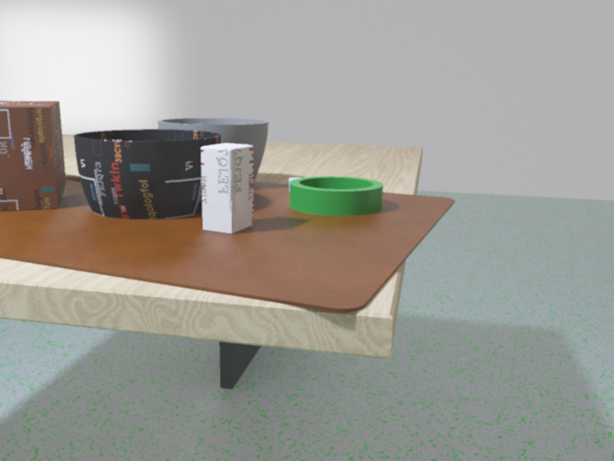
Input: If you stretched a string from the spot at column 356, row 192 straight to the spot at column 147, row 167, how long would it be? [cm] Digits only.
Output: 19.4
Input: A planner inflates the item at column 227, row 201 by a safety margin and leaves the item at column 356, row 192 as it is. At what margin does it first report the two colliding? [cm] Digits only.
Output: 7.2
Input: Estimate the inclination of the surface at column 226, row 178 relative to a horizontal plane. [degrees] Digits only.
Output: 90
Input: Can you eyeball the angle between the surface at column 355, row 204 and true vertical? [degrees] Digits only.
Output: 0
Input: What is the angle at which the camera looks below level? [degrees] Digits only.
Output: 14
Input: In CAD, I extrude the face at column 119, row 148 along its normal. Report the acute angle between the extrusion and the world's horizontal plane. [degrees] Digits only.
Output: 0
